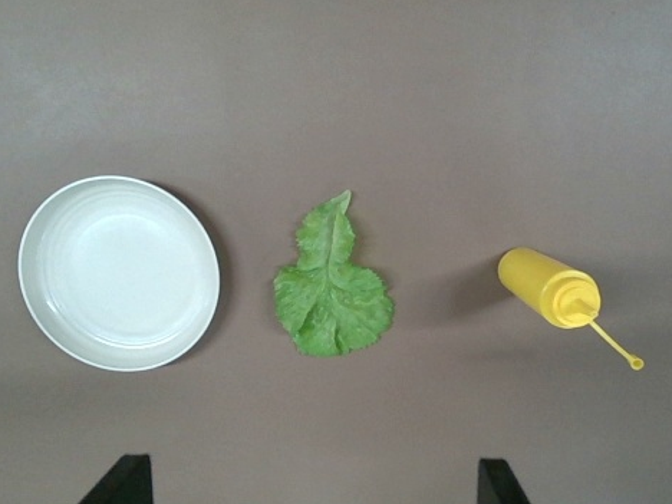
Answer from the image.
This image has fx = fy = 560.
If you reflected this image in a mirror held along its side edge, would the reflection show the green lettuce leaf to the left or right of the yellow squeeze bottle at pixel (556, 289)?

Right.

Tap the yellow squeeze bottle at pixel (556, 289) on its side farthest from the green lettuce leaf. Does it scoot right or left as the camera sees it?

Left.

